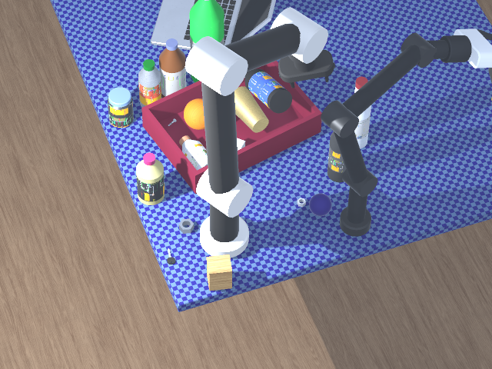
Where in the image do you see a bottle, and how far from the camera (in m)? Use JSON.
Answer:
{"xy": [172, 68], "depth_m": 4.363}

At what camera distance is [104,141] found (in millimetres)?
5287

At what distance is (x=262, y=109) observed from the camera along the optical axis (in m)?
4.45

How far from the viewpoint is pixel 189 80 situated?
4514 millimetres

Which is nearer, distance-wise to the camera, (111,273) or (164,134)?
(164,134)

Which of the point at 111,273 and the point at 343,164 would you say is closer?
the point at 343,164

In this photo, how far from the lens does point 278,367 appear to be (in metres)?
4.80

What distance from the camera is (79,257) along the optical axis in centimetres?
501.7

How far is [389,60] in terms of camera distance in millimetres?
4567

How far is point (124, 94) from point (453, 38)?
0.86 m

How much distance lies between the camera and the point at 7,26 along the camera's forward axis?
5578 mm

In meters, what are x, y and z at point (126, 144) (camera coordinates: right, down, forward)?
(-0.306, -0.103, 4.378)

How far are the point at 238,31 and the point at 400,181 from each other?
623mm

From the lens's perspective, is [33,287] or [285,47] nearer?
[285,47]

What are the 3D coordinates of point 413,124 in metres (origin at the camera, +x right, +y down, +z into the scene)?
(0.436, -0.157, 4.433)

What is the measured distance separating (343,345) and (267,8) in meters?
1.02

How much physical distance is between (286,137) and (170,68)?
347 mm

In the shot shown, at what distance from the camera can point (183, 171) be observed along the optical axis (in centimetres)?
429.0
